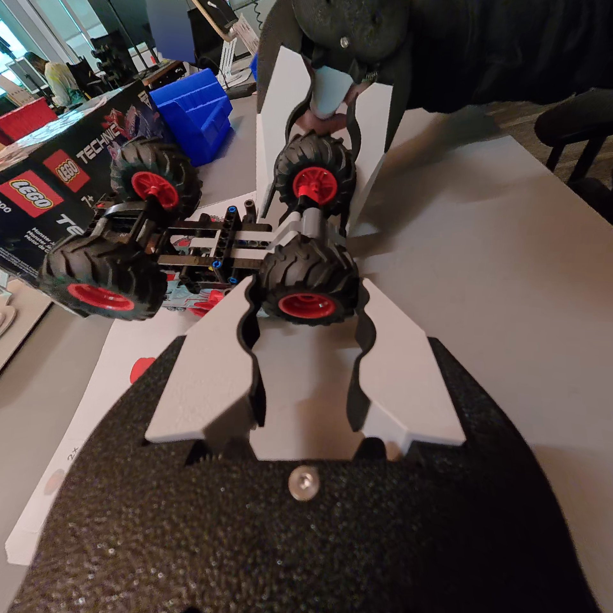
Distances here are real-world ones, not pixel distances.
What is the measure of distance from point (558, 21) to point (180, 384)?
0.38 m

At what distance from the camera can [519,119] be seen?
1.55 metres

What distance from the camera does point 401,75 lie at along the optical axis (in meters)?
0.17

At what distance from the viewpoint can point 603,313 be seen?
0.15m

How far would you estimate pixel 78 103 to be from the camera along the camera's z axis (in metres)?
3.49

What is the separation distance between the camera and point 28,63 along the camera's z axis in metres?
3.15

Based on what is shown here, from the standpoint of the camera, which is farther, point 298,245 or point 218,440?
point 298,245

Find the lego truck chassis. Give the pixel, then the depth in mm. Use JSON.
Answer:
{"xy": [219, 245], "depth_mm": 169}

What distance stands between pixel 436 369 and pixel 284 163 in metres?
0.15

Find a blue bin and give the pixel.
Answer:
(196, 113)

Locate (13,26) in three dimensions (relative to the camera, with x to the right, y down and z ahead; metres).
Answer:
(-5.545, -5.298, 4.863)

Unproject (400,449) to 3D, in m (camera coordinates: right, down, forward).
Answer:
(0.024, 0.036, 0.064)

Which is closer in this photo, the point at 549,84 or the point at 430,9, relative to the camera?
the point at 430,9

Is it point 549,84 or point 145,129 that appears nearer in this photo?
point 549,84

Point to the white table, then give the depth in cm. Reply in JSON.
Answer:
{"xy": [481, 265], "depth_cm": 19.4}

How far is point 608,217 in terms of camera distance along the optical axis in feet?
0.83

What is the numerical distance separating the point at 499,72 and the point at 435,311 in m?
0.24

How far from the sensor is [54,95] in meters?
3.26

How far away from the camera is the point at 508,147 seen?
267 mm

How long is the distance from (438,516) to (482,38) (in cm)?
33.8
